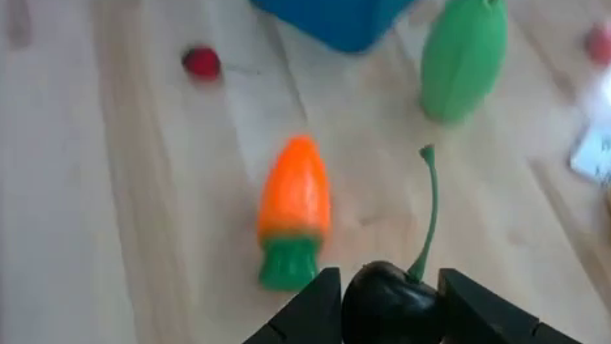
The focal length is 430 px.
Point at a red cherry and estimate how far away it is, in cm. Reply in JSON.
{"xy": [200, 59], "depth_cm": 27.3}
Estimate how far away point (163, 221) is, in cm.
24.0
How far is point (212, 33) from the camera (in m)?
0.301
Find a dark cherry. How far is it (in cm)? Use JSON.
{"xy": [392, 305], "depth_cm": 9.2}
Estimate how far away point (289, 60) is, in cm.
29.7
